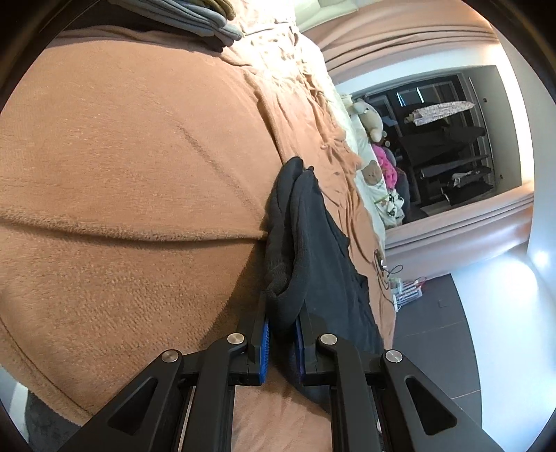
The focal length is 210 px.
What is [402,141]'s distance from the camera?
62.12 inches

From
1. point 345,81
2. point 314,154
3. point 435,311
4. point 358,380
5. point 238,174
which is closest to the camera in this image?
point 358,380

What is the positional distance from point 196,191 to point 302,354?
0.417ft

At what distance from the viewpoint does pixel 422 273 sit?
5.489 ft

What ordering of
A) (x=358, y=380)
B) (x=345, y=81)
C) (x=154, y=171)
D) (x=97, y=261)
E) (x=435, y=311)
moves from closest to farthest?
(x=358, y=380) → (x=97, y=261) → (x=154, y=171) → (x=345, y=81) → (x=435, y=311)

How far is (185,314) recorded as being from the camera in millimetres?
112

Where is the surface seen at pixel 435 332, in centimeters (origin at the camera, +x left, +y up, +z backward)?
(-135.6, -80.7, -135.8)

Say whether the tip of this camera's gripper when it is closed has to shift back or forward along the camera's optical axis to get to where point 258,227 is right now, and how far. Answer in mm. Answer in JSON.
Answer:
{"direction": "forward", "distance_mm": 73}

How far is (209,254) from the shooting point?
0.143 metres

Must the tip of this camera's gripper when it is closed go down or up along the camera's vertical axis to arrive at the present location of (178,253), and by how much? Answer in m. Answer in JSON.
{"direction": "up", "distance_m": 0.027}

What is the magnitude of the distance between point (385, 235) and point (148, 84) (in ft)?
5.484

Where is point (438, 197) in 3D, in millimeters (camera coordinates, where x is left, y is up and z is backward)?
(-1953, 517, -2058)

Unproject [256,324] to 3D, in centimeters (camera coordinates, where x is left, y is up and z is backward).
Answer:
(1.0, -3.7, -8.9)

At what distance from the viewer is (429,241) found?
59.58 inches

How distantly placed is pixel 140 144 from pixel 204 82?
13.4 cm

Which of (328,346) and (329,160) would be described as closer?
(328,346)

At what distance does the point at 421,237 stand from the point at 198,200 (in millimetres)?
1862

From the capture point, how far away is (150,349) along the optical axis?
0.085 meters

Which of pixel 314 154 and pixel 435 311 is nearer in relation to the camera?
pixel 314 154

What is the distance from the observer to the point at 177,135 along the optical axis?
5.40 inches

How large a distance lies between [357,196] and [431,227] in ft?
4.007

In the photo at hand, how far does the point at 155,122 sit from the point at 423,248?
198.1 cm

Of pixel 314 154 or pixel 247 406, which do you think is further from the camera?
pixel 314 154

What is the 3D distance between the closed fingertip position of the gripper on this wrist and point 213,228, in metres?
0.066

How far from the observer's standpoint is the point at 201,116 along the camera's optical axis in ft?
0.546

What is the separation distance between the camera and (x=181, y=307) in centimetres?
11.2

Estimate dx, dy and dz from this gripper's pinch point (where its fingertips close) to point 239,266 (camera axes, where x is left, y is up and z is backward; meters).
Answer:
(0.031, 0.014, -0.036)
